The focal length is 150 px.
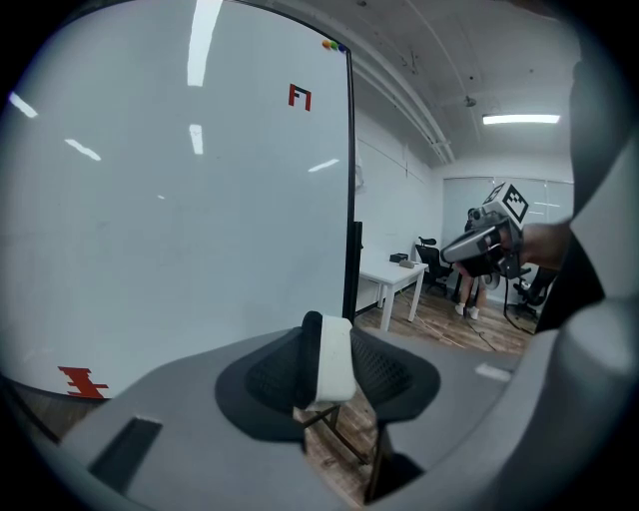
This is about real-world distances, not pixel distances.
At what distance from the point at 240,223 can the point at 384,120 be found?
2580 mm

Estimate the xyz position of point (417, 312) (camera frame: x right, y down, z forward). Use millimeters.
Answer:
(1347, 807, 1820)

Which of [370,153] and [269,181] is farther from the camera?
[370,153]

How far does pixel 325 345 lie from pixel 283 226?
20.0 centimetres

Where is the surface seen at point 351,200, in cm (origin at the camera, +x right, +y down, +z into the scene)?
(7.0, -12.6, 32.9)

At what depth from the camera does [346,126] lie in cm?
28.5

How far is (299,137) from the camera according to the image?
0.230 m

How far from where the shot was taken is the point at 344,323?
0.354ft

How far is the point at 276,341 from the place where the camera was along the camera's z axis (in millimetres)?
86

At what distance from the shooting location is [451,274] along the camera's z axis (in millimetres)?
2425

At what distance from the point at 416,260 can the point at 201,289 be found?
10.722 ft

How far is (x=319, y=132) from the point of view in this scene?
0.251 m

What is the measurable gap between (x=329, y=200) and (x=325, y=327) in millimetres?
253

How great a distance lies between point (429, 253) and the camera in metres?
2.269

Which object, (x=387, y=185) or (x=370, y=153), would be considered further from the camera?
(x=387, y=185)

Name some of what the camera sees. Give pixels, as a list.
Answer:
- whiteboard eraser (333, 364)

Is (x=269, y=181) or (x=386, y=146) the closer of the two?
(x=269, y=181)

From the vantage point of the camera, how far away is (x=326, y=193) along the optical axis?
28.7cm
